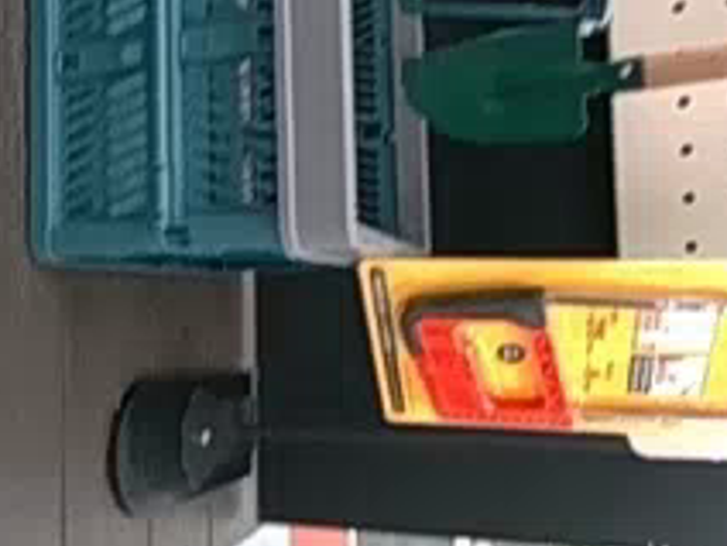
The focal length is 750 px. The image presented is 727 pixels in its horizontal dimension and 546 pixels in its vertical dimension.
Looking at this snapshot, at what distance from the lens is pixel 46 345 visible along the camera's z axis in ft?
1.124

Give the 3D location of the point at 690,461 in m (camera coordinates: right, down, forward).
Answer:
(0.209, 0.121, 0.493)

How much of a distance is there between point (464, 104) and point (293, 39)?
0.171 meters

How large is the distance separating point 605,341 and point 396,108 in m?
0.210

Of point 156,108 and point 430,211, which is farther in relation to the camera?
point 430,211

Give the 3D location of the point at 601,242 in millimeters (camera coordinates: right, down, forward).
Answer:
(151, -20, 488)

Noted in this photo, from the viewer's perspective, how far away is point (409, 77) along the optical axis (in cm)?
46.6

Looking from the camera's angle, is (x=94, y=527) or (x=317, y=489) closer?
(x=94, y=527)

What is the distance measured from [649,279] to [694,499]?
8.83 inches

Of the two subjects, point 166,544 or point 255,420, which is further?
point 255,420

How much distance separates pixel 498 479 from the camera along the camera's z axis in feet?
1.726

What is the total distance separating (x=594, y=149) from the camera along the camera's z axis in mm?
492

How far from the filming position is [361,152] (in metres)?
0.496

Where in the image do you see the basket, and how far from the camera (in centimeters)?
(313, 118), 29.7 centimeters

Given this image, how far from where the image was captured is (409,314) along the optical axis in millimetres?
378

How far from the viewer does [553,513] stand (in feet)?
1.697

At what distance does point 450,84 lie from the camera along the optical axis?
447 millimetres

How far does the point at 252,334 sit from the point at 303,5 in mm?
326
